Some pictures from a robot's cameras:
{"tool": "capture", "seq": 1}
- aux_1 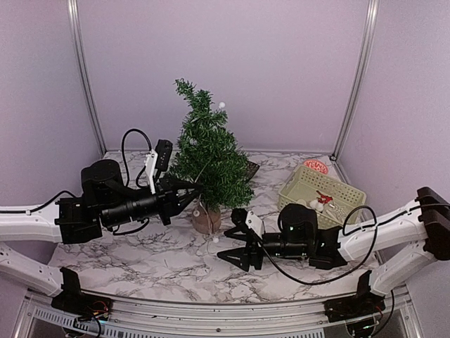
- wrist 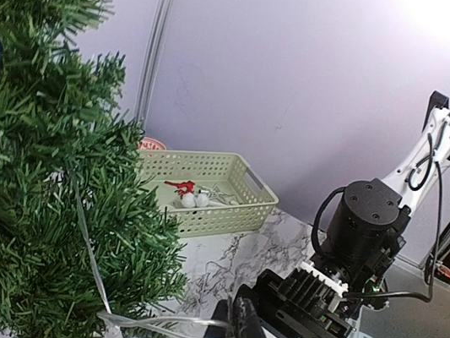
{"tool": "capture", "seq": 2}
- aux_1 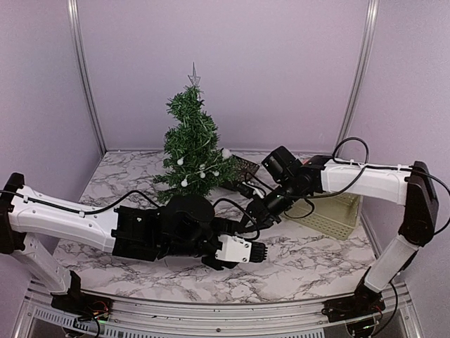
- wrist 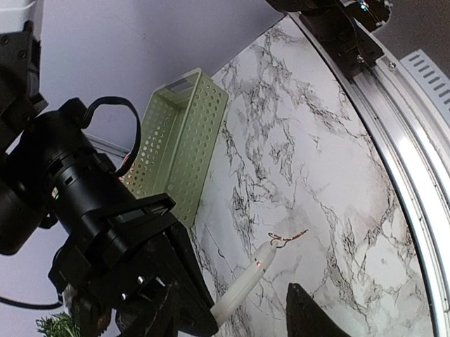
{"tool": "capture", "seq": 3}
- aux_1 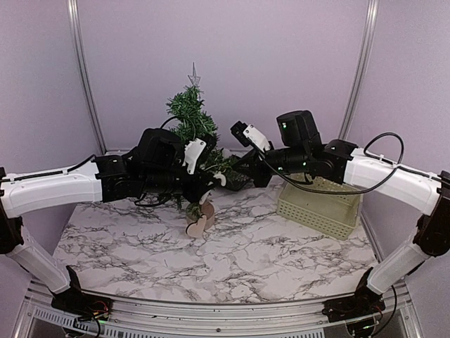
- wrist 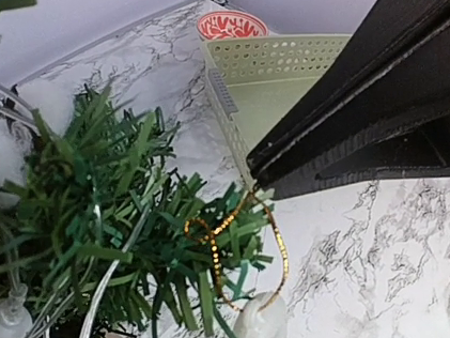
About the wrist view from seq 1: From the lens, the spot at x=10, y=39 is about 9.5 cm away.
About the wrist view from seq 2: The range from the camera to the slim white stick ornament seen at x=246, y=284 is 14.5 cm.
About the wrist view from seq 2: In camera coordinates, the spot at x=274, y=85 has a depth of 37.5 cm.
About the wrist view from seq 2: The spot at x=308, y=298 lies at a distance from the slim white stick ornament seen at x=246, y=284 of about 7.6 cm.
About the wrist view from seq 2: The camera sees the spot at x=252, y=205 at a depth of 33.9 cm.
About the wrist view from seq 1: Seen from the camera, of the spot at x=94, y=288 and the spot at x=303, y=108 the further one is the spot at x=303, y=108.
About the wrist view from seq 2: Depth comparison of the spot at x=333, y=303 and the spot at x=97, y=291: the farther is the spot at x=333, y=303.
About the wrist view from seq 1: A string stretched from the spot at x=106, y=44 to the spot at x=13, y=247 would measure 67.8 cm.
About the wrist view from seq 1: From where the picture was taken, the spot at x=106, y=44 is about 66.6 cm away.
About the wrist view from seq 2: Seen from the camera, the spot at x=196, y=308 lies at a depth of 13.1 cm.
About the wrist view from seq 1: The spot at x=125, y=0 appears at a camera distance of 63.8 cm.
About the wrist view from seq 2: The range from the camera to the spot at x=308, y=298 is 7.6 cm.
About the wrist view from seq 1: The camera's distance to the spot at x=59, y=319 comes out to 14.5 cm.
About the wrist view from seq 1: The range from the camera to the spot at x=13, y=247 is 13.6 cm.
